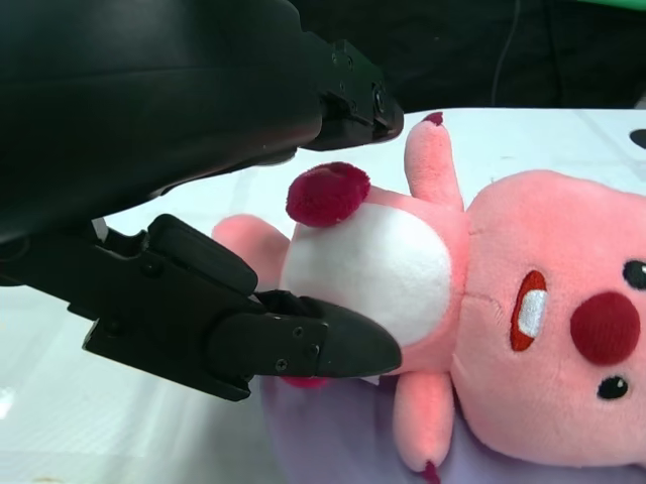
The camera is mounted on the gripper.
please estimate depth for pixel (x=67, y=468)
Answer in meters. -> 0.183 m
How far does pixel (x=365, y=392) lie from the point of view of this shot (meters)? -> 0.197 m
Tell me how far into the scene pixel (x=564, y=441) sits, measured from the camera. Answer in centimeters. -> 13.6 cm
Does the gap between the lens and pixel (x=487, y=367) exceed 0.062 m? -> yep
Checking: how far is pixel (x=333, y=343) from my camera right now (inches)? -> 4.5 in
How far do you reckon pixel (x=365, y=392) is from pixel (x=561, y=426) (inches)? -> 3.5 in
